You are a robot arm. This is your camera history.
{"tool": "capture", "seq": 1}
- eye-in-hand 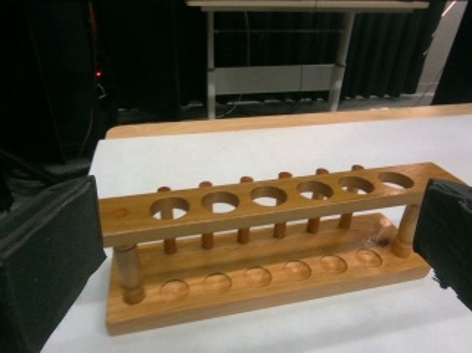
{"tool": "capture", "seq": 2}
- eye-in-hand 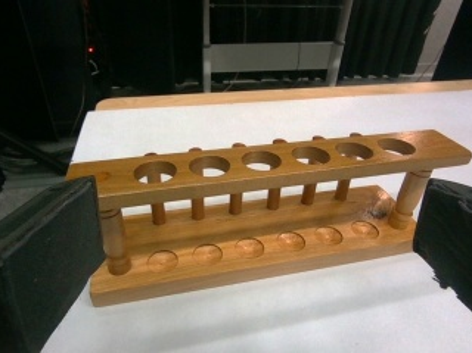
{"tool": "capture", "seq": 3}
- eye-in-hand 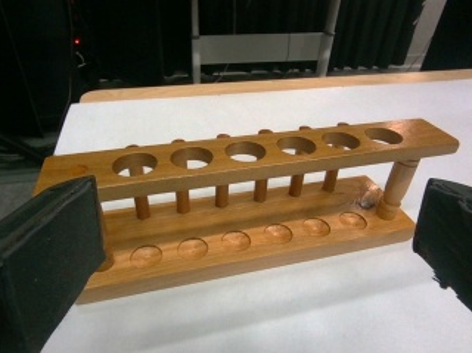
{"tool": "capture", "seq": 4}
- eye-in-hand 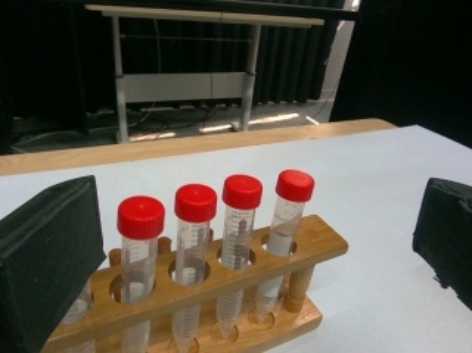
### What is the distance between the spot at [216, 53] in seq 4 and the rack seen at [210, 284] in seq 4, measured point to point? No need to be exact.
approx. 2200 mm

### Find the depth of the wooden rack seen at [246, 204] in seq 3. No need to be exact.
approx. 250 mm

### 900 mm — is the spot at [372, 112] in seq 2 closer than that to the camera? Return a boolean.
true

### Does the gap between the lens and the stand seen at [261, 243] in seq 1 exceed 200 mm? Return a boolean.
true

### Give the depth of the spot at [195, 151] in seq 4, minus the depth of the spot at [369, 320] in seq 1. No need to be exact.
307 mm

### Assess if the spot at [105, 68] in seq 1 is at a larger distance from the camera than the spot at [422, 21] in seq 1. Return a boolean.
false

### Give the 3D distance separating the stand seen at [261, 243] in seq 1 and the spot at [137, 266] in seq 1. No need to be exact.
approx. 104 mm

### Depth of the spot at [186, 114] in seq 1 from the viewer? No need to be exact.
approx. 2200 mm

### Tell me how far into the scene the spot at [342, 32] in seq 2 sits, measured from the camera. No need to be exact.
approx. 1757 mm

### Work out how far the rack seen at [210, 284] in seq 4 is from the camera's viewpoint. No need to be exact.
approx. 169 mm

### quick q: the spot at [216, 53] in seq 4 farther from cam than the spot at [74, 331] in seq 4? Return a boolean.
true

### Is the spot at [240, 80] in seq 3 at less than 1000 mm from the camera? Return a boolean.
false

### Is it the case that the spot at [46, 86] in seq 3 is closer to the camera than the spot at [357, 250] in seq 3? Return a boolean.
false

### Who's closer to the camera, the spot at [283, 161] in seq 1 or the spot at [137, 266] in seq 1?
the spot at [137, 266] in seq 1

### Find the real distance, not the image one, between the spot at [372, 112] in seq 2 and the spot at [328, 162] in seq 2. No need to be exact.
approx. 323 mm

